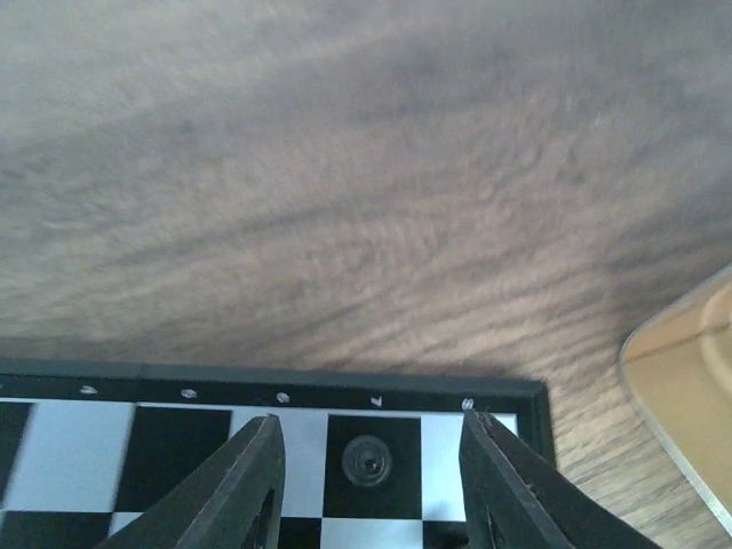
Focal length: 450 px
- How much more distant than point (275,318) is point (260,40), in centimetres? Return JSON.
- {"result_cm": 5.8}
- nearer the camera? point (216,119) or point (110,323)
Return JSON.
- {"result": "point (110,323)"}
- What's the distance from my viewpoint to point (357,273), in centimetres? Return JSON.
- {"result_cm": 18.8}
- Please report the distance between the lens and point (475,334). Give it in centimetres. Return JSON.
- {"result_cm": 18.1}
